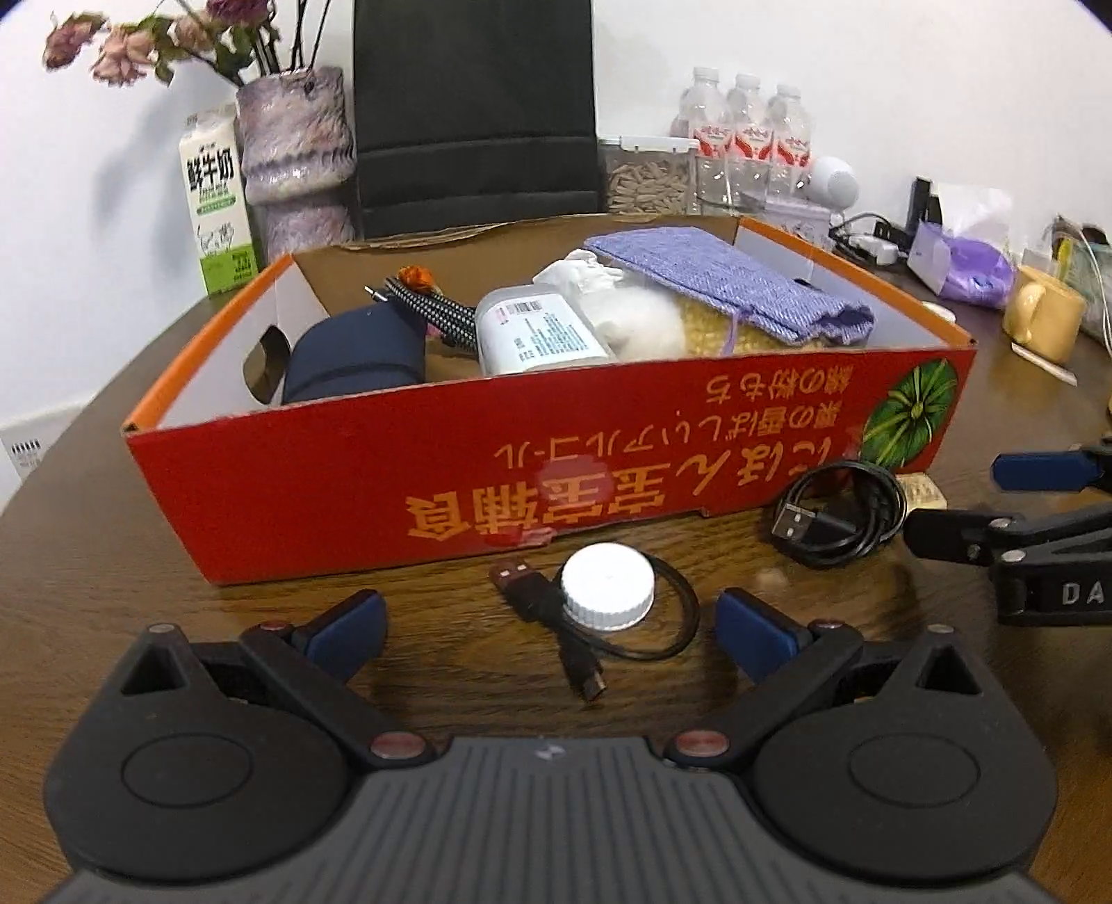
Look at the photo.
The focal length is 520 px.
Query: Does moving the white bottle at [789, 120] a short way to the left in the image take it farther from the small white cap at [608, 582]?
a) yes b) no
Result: b
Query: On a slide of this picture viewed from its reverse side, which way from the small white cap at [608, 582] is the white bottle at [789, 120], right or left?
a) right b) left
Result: b
